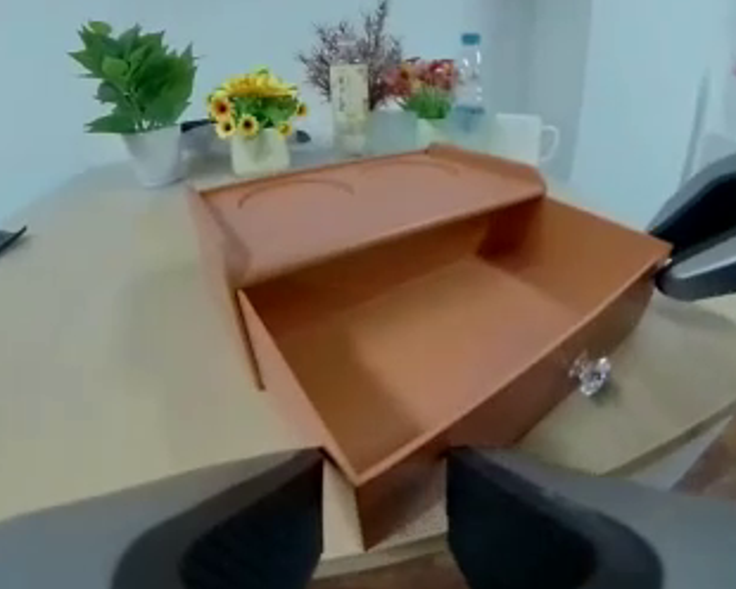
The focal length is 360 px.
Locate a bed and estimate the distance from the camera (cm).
bed not visible
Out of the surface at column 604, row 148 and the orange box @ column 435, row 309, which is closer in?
the orange box @ column 435, row 309
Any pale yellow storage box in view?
no
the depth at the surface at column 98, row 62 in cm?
around 46.0 centimetres
